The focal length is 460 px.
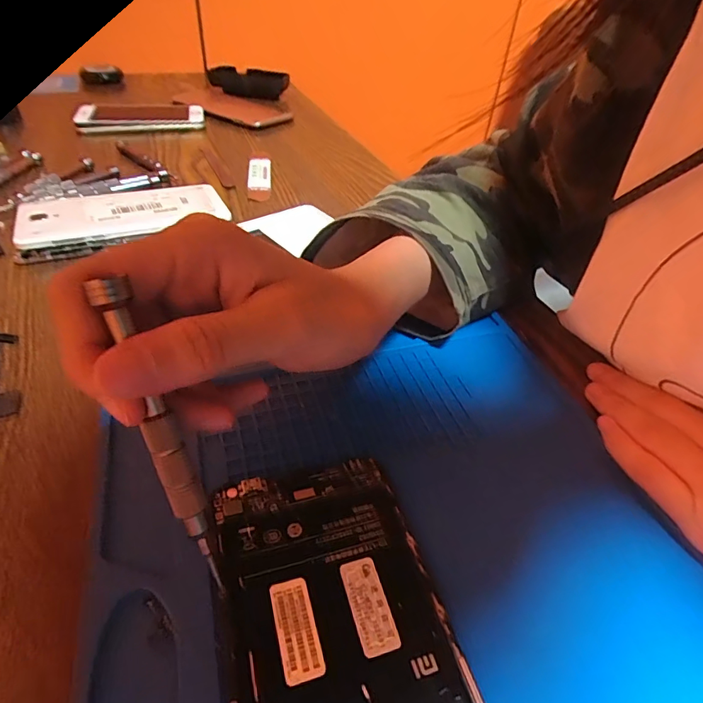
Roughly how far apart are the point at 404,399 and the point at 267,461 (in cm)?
7.8

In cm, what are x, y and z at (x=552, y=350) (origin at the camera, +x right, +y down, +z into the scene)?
(12.4, -0.1, 28.2)

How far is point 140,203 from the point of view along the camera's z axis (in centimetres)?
35.5

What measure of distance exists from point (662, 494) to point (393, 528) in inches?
4.48

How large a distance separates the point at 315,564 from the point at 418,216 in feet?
0.589

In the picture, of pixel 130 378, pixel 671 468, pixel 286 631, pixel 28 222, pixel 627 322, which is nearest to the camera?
pixel 130 378

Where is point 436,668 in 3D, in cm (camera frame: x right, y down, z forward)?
(2.7, 10.0, 14.4)

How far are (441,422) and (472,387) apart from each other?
0.031m

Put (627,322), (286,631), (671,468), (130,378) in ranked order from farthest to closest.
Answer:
(627,322) → (671,468) → (286,631) → (130,378)

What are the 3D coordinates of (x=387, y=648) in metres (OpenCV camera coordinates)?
(0.012, 0.096, 0.147)

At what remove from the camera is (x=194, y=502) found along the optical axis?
0.139 meters

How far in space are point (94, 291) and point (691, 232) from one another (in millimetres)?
214

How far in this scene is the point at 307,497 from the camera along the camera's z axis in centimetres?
18.5

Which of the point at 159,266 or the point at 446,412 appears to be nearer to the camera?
the point at 159,266

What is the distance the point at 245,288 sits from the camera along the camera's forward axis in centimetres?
14.9

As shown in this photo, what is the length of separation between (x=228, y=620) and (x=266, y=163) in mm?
419

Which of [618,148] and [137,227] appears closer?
[618,148]

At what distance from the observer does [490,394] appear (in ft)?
0.796

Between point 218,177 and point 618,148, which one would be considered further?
point 218,177

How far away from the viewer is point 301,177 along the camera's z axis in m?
0.448

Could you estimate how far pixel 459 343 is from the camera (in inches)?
10.61

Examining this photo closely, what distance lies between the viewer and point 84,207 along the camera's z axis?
0.346 m

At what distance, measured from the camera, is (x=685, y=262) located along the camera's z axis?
186 millimetres
